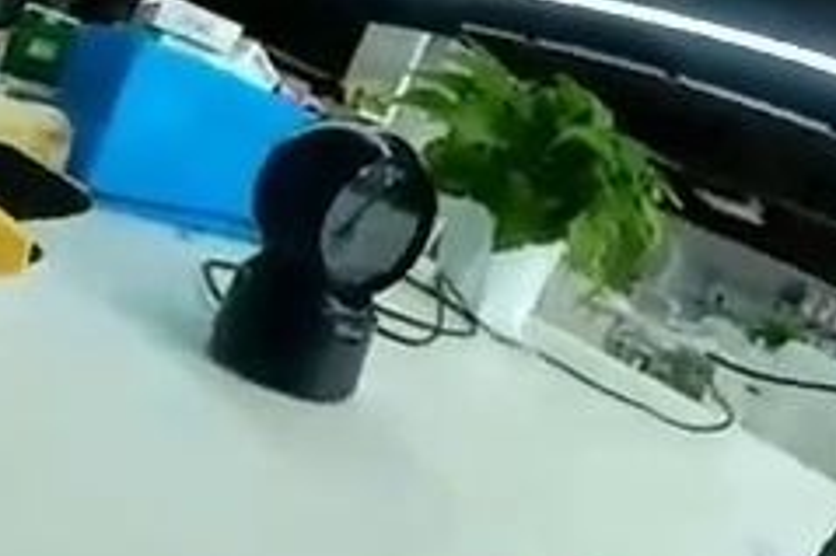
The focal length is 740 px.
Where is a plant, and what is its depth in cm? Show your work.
Position in the image: (533, 152)
Edge pixels: (450, 65), (636, 274)
Size in the image = √((636 - 450)² + (274 - 65)²) = 280 px
True size ≈ 32.9 cm
Depth = focal length · true size / size in the image = 740 · 32.9 / 280 = 87.0 cm
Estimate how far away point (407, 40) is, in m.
5.084
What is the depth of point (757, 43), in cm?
362.1
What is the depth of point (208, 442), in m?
0.267
